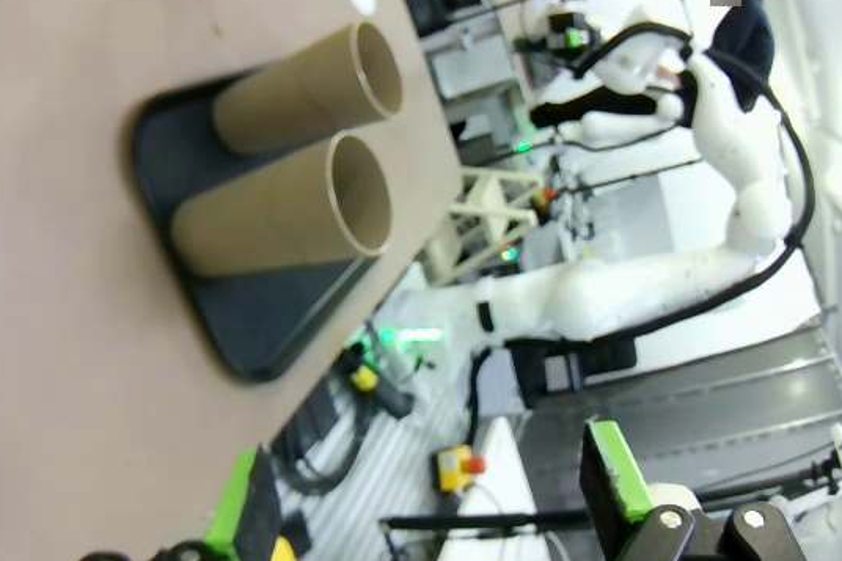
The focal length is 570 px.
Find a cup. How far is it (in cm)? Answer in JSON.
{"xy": [313, 208], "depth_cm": 35.5}
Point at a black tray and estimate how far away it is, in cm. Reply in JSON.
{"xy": [261, 318], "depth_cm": 50.8}
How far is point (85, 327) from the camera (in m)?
0.345
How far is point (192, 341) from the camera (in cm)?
43.1
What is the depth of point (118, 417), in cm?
35.3
